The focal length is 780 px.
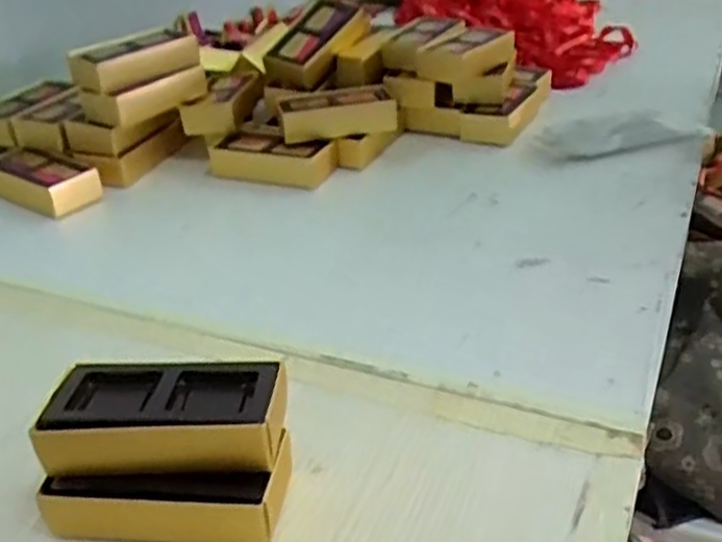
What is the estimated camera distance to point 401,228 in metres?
0.709

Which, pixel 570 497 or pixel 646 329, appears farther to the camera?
pixel 646 329

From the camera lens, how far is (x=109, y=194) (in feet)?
2.527

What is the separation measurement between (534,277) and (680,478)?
0.994 ft

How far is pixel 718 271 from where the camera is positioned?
95.0 cm

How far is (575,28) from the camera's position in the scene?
112.0 centimetres

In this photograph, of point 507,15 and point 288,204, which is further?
point 507,15

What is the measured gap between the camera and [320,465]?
0.437 meters

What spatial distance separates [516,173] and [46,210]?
0.441m

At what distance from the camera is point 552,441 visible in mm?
446

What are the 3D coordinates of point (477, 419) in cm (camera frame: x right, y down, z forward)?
(6.9, 8.8, 46.3)

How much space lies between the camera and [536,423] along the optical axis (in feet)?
1.499

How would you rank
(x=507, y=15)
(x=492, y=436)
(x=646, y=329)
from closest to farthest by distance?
(x=492, y=436)
(x=646, y=329)
(x=507, y=15)

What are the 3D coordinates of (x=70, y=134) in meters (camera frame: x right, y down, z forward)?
(-0.289, -0.135, 0.781)

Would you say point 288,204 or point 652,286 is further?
point 288,204

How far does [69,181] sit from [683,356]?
2.046 feet

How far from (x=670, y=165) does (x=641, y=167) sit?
29 millimetres

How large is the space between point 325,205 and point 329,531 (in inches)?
15.34

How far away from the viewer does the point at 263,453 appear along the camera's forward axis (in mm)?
378

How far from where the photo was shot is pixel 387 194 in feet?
2.429

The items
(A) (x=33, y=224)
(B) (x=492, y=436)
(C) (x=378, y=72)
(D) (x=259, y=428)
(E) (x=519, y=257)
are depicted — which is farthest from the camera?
(C) (x=378, y=72)

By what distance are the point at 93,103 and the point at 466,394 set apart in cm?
48.5

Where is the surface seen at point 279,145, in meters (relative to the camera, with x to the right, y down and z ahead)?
(-0.079, -0.123, 0.766)
